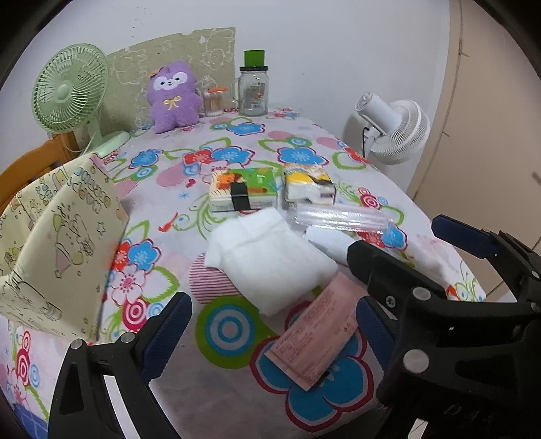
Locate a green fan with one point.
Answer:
[69,96]

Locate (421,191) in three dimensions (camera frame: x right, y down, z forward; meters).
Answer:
(0.921, -0.273, 1.024)

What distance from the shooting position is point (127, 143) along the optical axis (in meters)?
0.40

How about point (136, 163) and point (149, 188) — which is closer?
point (149, 188)

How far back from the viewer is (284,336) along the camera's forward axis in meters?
0.13

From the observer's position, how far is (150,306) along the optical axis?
5.68 inches

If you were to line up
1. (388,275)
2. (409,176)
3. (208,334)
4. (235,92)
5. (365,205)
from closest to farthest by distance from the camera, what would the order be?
1. (388,275)
2. (208,334)
3. (365,205)
4. (235,92)
5. (409,176)

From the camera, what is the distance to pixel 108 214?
0.16 m

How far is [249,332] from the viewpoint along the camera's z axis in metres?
0.14

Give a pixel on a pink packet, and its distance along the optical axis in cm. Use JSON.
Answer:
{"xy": [318, 338], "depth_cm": 12.7}

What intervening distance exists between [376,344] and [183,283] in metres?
0.15

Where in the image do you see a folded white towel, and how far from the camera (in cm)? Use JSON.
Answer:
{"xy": [271, 260], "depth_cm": 15.0}

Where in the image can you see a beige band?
(331,240)

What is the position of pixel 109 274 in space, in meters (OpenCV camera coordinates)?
(-0.164, 0.039, 0.158)

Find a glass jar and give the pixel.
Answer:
[253, 93]

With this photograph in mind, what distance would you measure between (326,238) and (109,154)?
0.53 m

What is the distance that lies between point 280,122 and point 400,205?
34.2cm

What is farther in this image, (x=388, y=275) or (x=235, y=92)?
(x=235, y=92)

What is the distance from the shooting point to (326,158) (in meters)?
0.32

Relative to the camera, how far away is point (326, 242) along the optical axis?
180mm

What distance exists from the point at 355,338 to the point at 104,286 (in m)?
0.22

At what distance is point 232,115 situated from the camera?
0.49 m

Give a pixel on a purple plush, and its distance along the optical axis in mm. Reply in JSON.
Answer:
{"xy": [174, 96], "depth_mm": 383}
